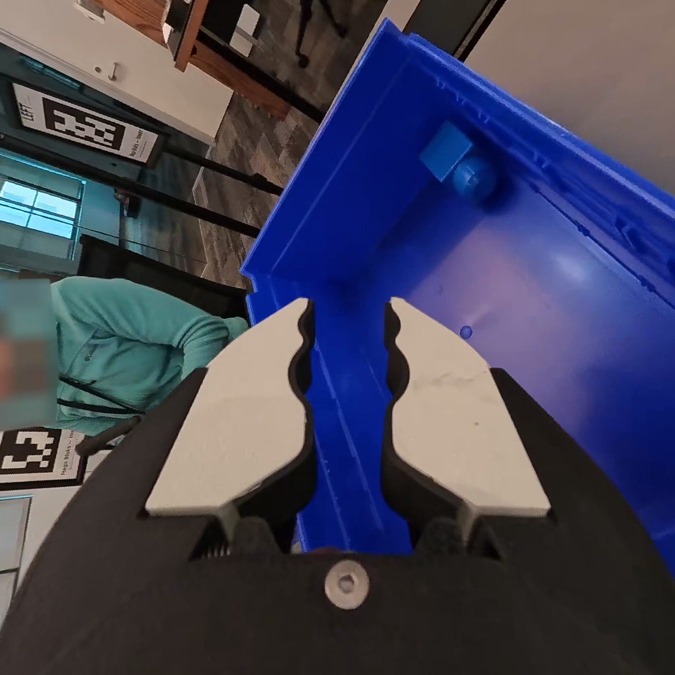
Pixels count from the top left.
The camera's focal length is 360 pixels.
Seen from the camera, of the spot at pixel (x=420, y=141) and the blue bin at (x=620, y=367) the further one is the spot at pixel (x=420, y=141).
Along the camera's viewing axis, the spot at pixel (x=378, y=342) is thirty-two centimetres out.
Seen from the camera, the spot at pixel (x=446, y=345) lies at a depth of ten centimetres.
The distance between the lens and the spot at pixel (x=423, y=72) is twenty-four centimetres.
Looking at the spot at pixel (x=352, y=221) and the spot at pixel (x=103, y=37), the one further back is the spot at pixel (x=103, y=37).
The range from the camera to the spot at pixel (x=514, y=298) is twenty-three centimetres.
